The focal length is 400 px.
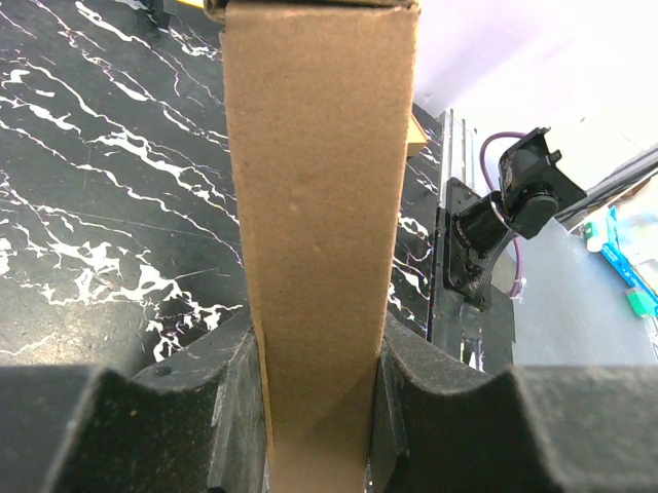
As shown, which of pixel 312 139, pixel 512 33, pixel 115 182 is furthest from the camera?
pixel 512 33

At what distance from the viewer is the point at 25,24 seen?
1.027 ft

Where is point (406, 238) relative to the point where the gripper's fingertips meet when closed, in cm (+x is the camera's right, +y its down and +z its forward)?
(9.6, -3.0, 29.9)

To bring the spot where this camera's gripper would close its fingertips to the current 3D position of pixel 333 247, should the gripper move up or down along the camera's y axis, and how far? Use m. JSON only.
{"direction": "up", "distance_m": 0.019}

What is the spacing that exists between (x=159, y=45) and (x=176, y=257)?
9.09 inches

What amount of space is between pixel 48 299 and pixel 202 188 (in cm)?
13.9

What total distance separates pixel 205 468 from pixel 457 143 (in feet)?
2.190

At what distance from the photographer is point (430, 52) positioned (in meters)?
0.631

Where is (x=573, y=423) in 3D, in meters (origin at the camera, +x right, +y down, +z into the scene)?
(0.019, 0.013, 0.031)

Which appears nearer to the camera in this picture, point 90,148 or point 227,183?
point 90,148

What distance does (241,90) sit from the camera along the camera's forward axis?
67 mm

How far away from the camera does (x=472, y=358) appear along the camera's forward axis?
1.342ft

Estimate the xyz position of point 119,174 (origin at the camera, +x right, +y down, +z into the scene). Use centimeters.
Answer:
(-14.8, -5.5, 29.4)

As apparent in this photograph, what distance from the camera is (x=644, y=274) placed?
75.1 centimetres

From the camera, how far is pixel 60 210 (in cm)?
25.8

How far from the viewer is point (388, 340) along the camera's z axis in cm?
9.7

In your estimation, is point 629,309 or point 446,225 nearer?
point 446,225

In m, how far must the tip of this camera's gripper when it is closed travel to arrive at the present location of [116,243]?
0.181

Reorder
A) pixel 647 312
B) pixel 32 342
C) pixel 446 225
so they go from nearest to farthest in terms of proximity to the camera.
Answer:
pixel 32 342, pixel 446 225, pixel 647 312

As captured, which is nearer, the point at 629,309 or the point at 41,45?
the point at 41,45

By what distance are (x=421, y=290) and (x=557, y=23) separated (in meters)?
0.456

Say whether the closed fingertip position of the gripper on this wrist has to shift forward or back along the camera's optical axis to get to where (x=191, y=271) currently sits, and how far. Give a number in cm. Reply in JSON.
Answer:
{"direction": "forward", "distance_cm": 13.8}

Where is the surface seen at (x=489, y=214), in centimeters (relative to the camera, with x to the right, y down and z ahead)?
(19.5, -4.1, 46.6)

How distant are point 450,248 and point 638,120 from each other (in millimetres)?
211

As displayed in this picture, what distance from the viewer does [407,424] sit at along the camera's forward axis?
0.067 meters

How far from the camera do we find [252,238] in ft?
0.271

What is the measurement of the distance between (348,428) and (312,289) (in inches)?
1.96
